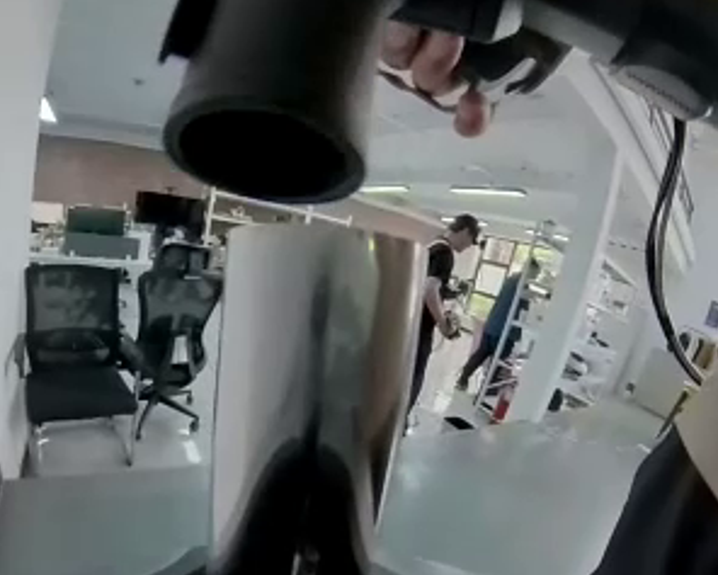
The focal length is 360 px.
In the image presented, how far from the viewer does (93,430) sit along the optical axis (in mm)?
1620

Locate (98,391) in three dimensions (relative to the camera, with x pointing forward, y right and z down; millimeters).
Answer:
(1361, -1195, 447)

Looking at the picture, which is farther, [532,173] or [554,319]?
[532,173]

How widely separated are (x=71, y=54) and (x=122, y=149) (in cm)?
243.7

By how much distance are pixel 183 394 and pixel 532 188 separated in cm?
475.6

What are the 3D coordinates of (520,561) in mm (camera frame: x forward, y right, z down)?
(1391, 820, 1195)

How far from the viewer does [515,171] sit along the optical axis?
482.5 centimetres

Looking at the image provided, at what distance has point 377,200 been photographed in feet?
22.55

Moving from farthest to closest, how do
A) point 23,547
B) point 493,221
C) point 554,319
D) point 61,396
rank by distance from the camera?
point 493,221
point 554,319
point 61,396
point 23,547

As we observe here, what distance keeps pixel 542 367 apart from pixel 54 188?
6.72 meters

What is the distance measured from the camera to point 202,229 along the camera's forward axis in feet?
18.36

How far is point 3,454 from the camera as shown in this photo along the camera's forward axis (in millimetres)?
841

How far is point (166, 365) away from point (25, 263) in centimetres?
94.2

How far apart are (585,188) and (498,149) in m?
1.59

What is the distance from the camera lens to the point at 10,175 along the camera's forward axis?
1053mm

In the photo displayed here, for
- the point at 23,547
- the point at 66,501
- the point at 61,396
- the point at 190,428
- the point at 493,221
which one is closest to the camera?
the point at 23,547

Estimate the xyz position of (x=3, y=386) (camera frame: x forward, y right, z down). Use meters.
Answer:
(0.954, -1.351, 0.322)

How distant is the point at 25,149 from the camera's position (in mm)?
1257

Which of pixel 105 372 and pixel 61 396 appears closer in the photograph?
pixel 61 396

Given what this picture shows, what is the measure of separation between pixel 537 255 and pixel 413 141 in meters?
1.98

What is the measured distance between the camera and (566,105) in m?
2.71

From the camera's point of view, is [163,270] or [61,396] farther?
[163,270]

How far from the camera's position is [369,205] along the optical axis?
6837 mm
